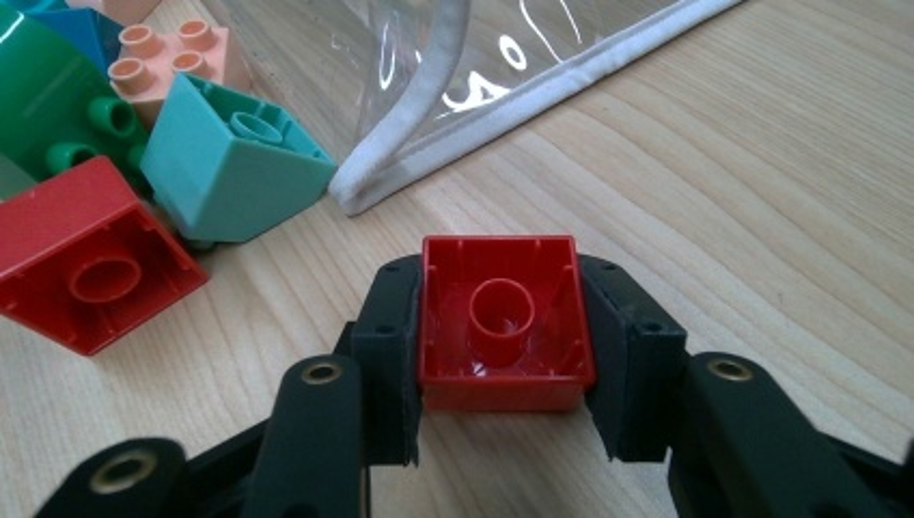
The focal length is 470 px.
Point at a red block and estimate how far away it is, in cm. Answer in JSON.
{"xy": [95, 268], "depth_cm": 10.1}
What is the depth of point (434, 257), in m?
0.09
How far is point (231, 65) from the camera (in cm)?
14.3
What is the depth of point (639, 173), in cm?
13.8
